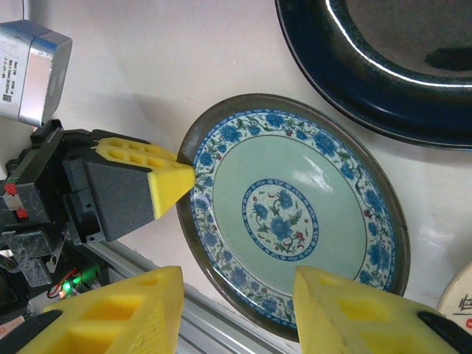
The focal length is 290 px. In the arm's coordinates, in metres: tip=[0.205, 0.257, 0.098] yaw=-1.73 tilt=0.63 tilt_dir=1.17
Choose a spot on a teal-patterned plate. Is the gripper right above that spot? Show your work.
Teal-patterned plate: pixel (289, 193)
Where the gripper would land: (324, 200)
Offset right in the picture: about -0.021 m
Offset up in the picture: about -0.001 m
Picture right, in the arm's axes = (cos(yaw), sin(yaw)) = (cos(-1.73), sin(-1.73)) = (-0.159, -0.987)
Picture up, in the arm's axes = (-sin(yaw), cos(yaw)) = (0.987, -0.159)
Move = offset right * picture right + offset up * picture up = -0.021 * (-0.159, -0.987) + (-0.001) * (0.987, -0.159) = (0.002, 0.021) m
Goal = tip + move = (0.205, 0.257) + (0.002, 0.021) = (0.207, 0.278) m
Distance to move = sqrt(0.002^2 + 0.021^2) = 0.021 m
Lined up (within 0.02 m)? 0.021 >= 0.02, so no
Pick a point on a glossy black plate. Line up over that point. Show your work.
Glossy black plate: pixel (389, 62)
Where the gripper would land: (324, 200)
Offset right in the picture: about 0.022 m
Offset up in the picture: about 0.069 m
Picture right, in the arm's axes = (cos(yaw), sin(yaw)) = (cos(-1.73), sin(-1.73)) = (-0.159, -0.987)
Picture up, in the arm's axes = (-sin(yaw), cos(yaw)) = (0.987, -0.159)
Move = offset right * picture right + offset up * picture up = 0.022 * (-0.159, -0.987) + 0.069 * (0.987, -0.159) = (0.065, -0.033) m
Goal = tip + move = (0.205, 0.257) + (0.065, -0.033) = (0.270, 0.224) m
Distance to move = sqrt(0.065^2 + (-0.033)^2) = 0.073 m
Already lined up (within 0.02 m)? 0.073 >= 0.02, so no
